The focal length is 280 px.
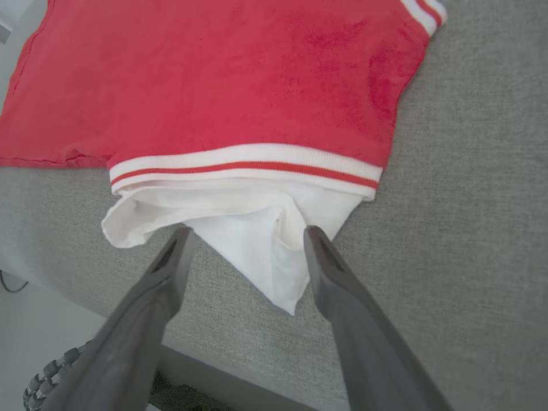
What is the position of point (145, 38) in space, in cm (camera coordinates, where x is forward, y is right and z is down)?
(20.6, -9.9, -12.9)

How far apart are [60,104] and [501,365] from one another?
33.8cm

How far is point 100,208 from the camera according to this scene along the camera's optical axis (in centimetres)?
19.2

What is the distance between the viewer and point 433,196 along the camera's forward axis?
11.2 cm

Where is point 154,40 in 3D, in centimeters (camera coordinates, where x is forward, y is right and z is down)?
(20.1, -9.0, -12.4)

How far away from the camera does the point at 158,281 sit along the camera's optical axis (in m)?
0.077

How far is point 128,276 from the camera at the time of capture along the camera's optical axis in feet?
0.568

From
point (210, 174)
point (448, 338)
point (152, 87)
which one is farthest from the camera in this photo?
point (152, 87)

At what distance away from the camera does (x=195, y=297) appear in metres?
0.147

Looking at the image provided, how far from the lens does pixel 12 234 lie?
0.791 ft

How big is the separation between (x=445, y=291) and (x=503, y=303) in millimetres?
17

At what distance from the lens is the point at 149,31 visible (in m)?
0.207

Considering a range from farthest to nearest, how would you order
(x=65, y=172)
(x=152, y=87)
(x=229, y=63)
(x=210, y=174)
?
(x=65, y=172) → (x=152, y=87) → (x=229, y=63) → (x=210, y=174)

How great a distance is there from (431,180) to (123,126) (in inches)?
7.61

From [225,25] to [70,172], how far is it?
164mm

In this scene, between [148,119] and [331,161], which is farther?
[148,119]

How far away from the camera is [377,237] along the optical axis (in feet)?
0.383

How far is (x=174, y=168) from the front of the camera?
0.151 m

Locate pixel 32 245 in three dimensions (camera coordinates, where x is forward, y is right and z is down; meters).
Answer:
(0.223, -0.208, 0.034)

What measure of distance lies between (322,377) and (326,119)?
0.110 meters

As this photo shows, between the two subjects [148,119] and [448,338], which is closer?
[448,338]

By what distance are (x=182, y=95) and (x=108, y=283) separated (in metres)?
0.134

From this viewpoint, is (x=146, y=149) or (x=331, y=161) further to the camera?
(x=146, y=149)
